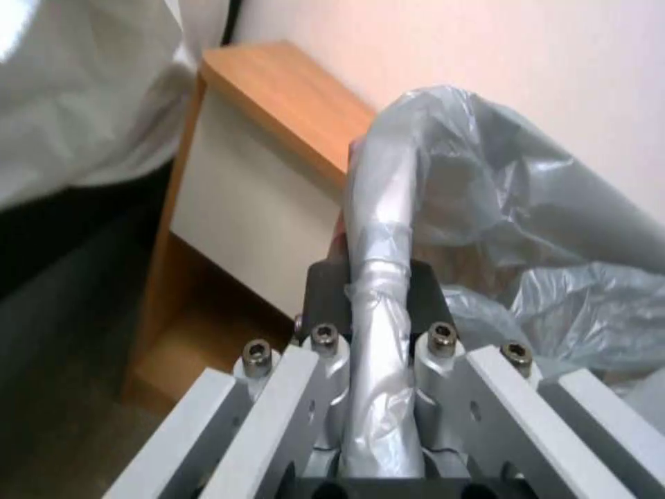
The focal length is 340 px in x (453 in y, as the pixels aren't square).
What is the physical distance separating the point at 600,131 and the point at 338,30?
0.479m

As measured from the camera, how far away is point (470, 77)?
23.14 inches

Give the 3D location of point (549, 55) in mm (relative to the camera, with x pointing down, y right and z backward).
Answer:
(-245, 361, -561)

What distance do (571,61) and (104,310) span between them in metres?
0.860

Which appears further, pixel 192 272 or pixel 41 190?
pixel 192 272

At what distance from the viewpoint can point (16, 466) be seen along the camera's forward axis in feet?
1.375

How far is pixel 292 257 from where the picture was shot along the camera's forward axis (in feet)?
1.251

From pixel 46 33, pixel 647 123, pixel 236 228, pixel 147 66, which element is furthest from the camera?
pixel 647 123

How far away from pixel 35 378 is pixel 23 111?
1.467ft

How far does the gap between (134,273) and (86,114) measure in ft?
1.725

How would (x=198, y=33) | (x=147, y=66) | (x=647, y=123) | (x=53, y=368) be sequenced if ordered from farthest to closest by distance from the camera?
(x=647, y=123)
(x=53, y=368)
(x=198, y=33)
(x=147, y=66)

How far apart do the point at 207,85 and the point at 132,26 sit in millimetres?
147

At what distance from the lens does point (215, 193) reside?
36.8cm

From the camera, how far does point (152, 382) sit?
1.653 ft

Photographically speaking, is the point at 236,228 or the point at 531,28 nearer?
the point at 236,228

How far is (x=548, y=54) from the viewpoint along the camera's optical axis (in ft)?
1.838

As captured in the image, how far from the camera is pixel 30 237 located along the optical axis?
1.037 feet

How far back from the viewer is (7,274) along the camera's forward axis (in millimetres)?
321

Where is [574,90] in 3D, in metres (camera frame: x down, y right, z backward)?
(-0.205, 0.411, -0.573)

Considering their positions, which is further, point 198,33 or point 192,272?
point 192,272

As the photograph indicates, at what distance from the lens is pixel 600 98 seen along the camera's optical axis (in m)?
0.571

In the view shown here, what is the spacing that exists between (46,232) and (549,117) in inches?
28.95

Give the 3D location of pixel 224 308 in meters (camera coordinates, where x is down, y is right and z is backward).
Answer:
(0.086, -0.213, -0.659)
